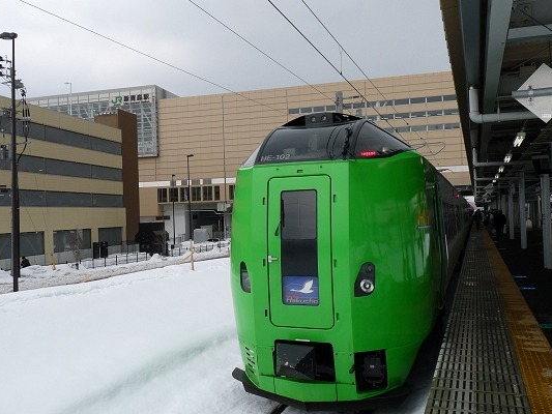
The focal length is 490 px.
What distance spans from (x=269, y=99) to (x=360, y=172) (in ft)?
228

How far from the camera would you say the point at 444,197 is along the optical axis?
9.19 meters

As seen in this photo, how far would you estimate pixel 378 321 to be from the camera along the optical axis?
453 cm

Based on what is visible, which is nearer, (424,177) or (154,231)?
(424,177)

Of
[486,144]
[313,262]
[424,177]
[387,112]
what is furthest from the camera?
[387,112]

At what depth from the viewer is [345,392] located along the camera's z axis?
4566 mm

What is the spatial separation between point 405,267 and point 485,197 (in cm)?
5463

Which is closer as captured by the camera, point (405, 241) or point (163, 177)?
point (405, 241)

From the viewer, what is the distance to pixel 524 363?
5.96 metres

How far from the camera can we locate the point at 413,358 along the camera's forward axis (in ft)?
16.7

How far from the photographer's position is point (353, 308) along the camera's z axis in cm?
446

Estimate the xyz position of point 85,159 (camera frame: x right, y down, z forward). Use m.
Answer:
(-18.01, -4.46, 45.19)

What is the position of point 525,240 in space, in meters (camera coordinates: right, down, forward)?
(11.16, 1.51, 22.24)

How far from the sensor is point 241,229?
5.04 m

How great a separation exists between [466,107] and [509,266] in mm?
7343

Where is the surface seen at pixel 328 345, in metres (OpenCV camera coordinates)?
(0.49, 1.29, 4.55)

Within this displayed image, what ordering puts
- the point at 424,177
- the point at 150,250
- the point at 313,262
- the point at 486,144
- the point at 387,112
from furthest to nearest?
the point at 387,112
the point at 150,250
the point at 486,144
the point at 424,177
the point at 313,262

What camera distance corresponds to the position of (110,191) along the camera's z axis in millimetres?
49052

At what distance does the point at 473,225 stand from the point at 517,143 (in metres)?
49.4

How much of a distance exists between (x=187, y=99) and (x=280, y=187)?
74.4 metres

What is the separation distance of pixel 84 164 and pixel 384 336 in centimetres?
4524

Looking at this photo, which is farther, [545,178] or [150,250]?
[150,250]

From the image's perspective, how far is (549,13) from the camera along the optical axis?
6090 millimetres
